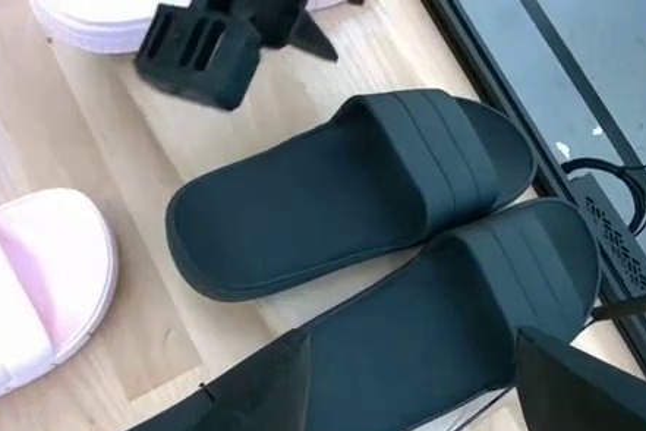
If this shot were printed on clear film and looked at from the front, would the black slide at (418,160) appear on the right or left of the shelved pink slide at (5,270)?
right
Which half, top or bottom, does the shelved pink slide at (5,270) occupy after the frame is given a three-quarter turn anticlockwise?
top
